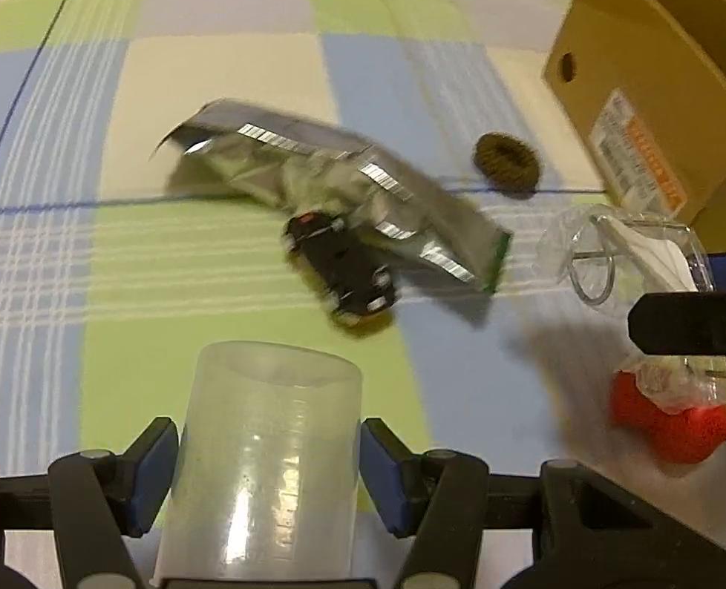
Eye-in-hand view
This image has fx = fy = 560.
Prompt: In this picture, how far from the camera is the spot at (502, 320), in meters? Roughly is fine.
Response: 0.28 m

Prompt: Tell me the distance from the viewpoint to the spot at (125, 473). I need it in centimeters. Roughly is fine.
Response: 10 cm

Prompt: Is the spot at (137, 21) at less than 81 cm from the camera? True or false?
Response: true

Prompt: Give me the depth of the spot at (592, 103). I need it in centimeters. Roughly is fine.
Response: 37 cm

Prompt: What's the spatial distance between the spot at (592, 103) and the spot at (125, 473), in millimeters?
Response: 390 mm

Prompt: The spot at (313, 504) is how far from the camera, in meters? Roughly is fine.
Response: 0.13 m

